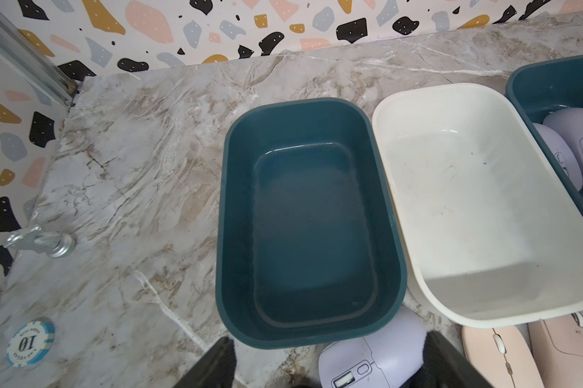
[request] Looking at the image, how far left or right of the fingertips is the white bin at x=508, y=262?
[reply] 0.203 metres right.
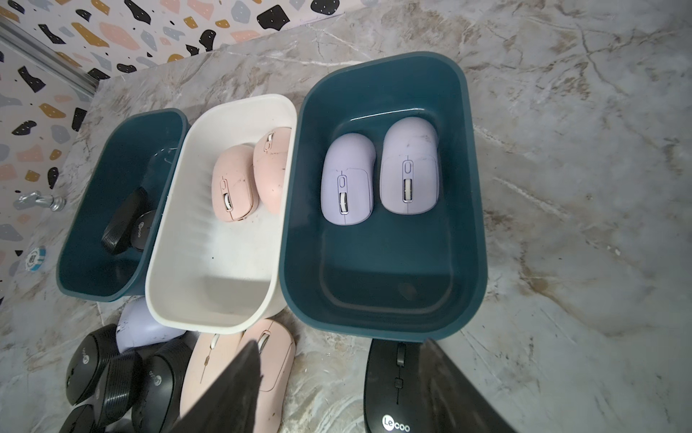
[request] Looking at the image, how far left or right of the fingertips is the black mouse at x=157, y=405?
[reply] 0.196 metres left.
